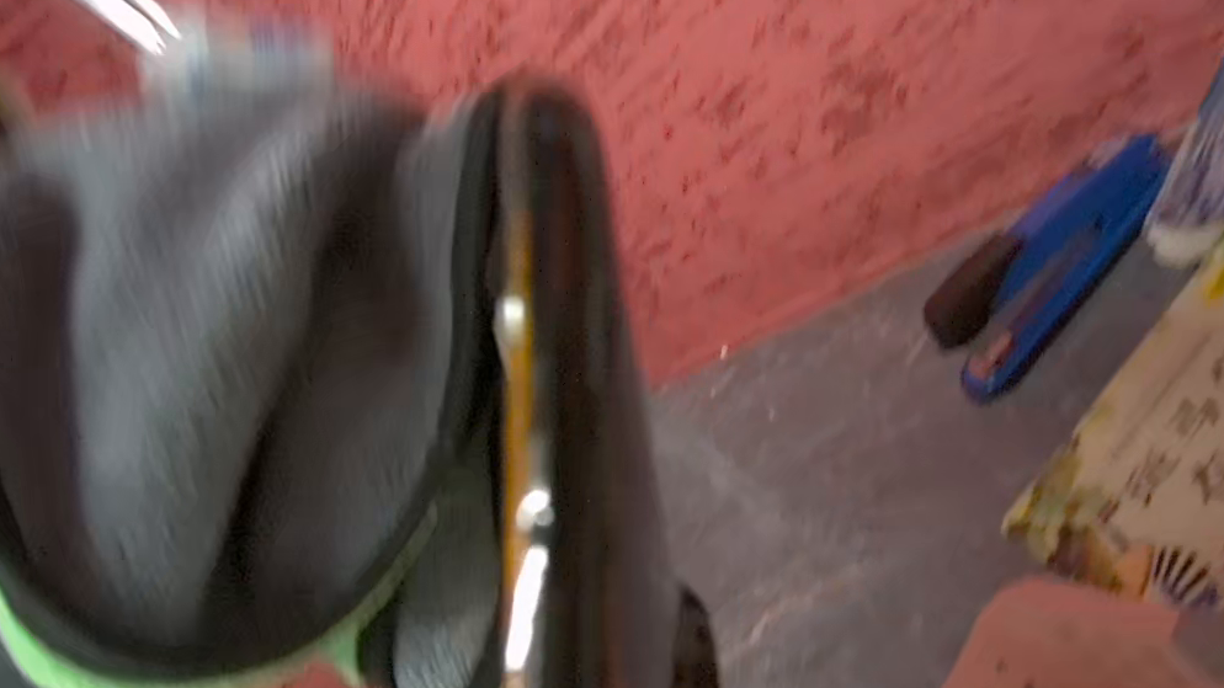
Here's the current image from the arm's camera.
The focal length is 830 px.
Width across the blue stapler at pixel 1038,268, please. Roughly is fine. Around 0.06 m across.
